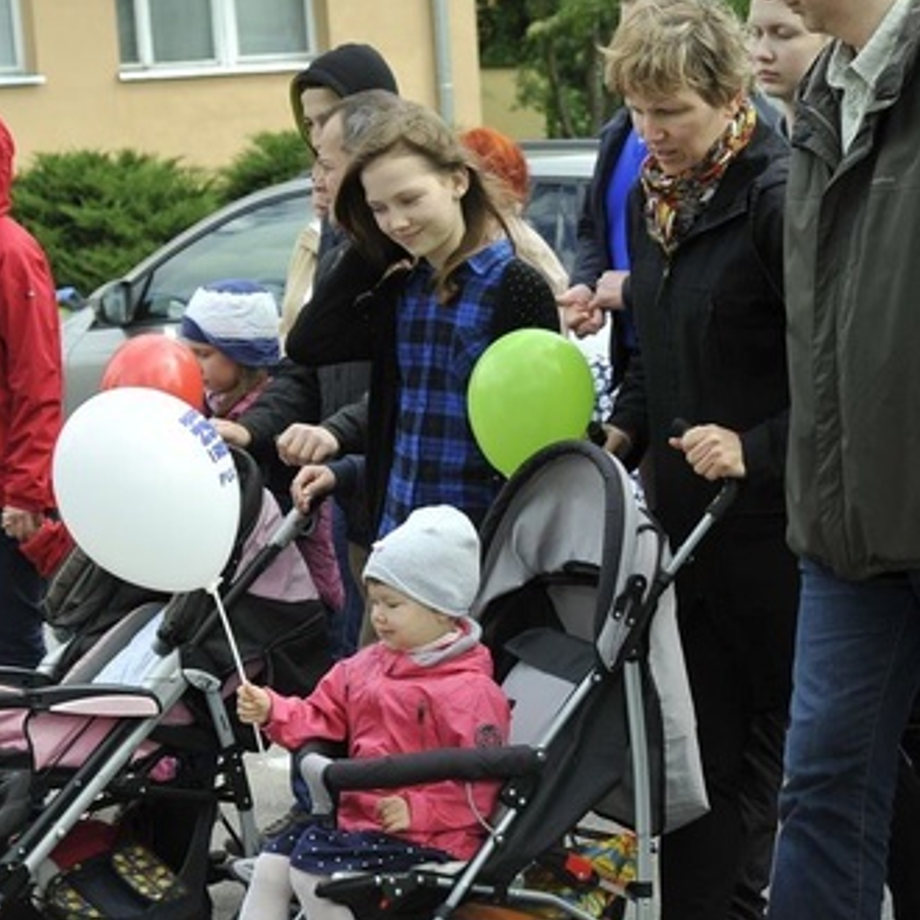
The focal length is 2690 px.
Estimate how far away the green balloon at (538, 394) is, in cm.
539.5
